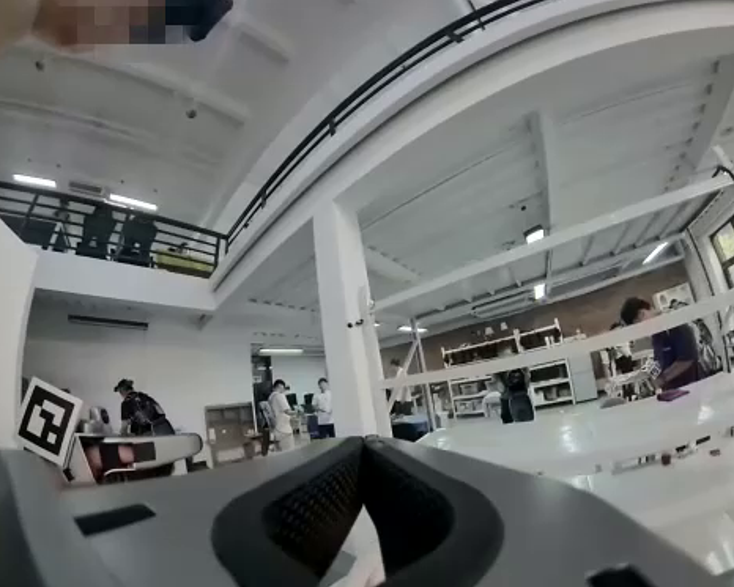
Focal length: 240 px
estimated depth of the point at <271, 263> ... 2.241 m
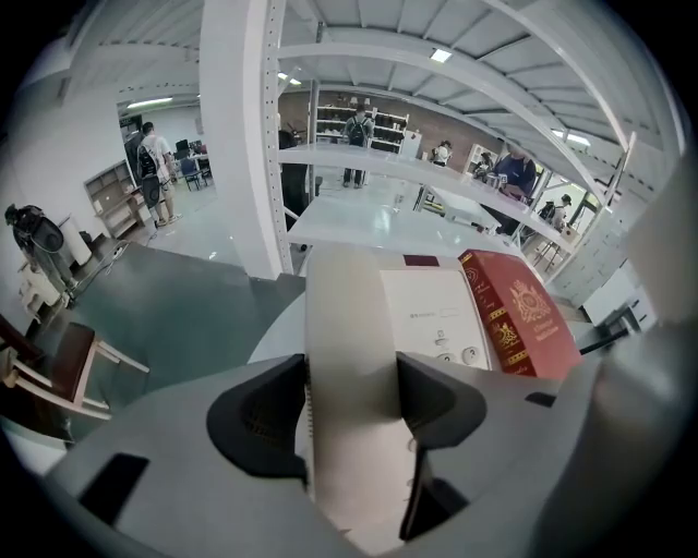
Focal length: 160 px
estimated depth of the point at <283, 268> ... 1.115 m
